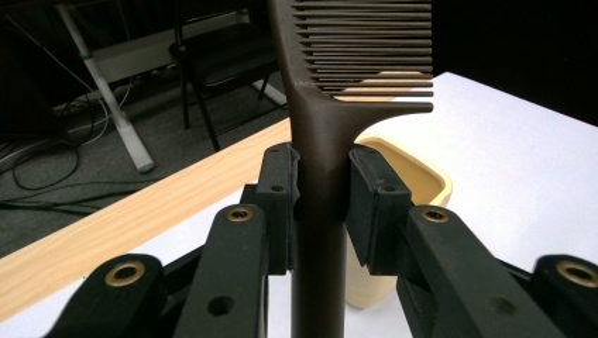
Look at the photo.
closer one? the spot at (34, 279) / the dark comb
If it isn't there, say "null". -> The dark comb
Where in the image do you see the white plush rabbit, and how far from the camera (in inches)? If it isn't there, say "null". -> null
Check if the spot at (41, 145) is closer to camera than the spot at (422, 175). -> No
